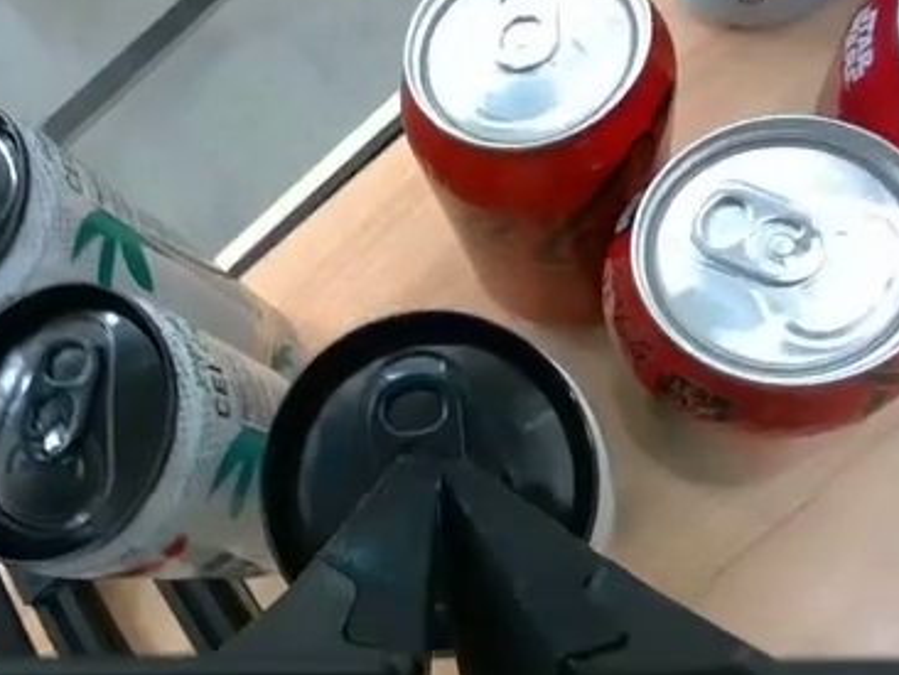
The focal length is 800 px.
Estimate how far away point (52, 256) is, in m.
0.169
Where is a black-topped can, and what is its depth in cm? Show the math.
Pixel: (431, 369)
Endpoints: (265, 454), (595, 420)
Apparent size = √((595 − 265)² + (454 − 420)²) = 332 px
True size ≈ 5.2 cm
Depth = focal length × true size / apparent size = 800 × 5.2 / 332 = 12.5 cm
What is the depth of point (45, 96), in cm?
161.0
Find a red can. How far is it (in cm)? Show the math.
Pixel: (539, 42)
Endpoints: (403, 114), (667, 141)
Apparent size = √((667 − 403)² + (141 − 114)²) = 265 px
True size ≈ 5.9 cm
Depth = focal length × true size / apparent size = 800 × 5.9 / 265 = 17.8 cm
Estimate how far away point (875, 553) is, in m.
0.271
